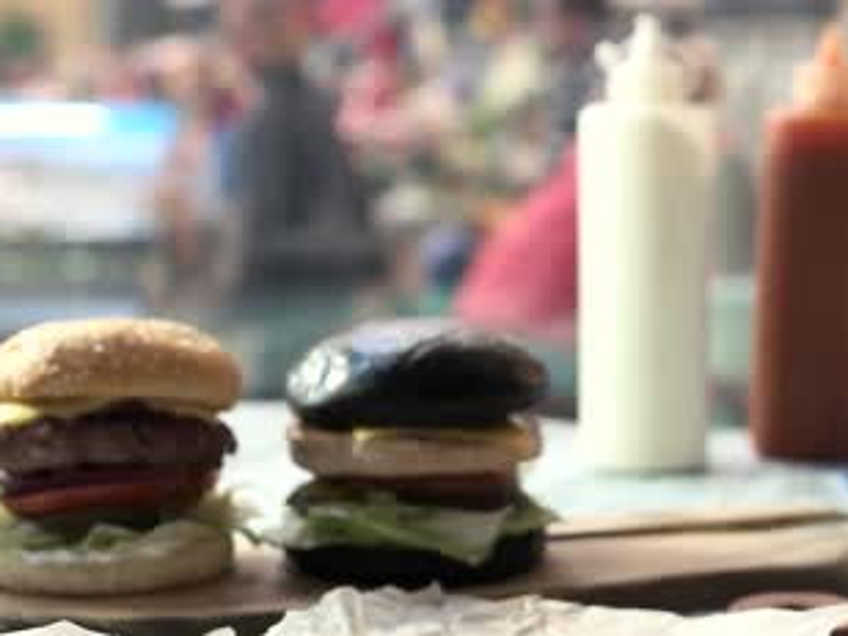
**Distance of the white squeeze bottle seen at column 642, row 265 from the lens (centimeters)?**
156.3 cm

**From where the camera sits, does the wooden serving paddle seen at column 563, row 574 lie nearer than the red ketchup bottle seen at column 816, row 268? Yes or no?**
yes

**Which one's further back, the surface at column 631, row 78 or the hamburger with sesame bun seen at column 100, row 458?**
the surface at column 631, row 78

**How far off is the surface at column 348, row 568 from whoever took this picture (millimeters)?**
1206 mm

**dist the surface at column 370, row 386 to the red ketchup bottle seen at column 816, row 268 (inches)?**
17.7 in

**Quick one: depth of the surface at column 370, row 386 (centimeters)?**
119.4 cm

